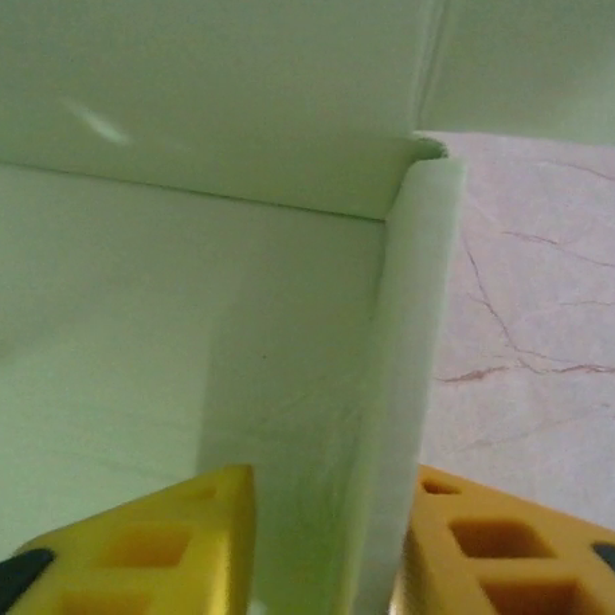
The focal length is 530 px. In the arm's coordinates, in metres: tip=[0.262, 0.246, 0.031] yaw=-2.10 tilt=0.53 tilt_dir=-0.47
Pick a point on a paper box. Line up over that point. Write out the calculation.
Paper box: at (156, 306)
Where the gripper would land: (319, 470)
Gap right in the image ≈ -0.034 m
Gap up in the image ≈ 0.034 m
Image right, in the arm's axes = (cos(yaw), sin(yaw)) = (cos(-2.10), sin(-2.10)) = (-0.505, -0.863)
Image up, in the arm's axes = (-sin(yaw), cos(yaw)) = (0.863, -0.505)
Move = gap right × image right + gap up × image up = -0.034 × (-0.505, -0.863) + 0.034 × (0.863, -0.505) = (0.047, 0.012) m
Goal = tip + move = (0.262, 0.246) + (0.047, 0.012) = (0.309, 0.258) m
Length of the move = √(0.047² + 0.012²) = 0.049 m
Lined up before moving (within 0.02 m)? 0.049 ≥ 0.02, so no
